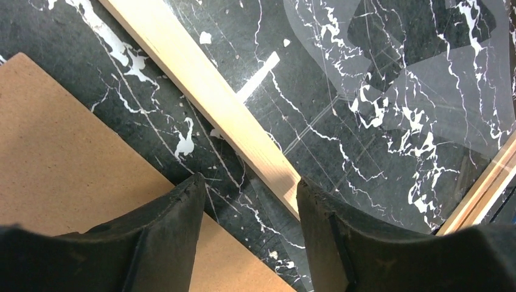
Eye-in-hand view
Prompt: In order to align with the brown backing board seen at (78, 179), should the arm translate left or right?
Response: left

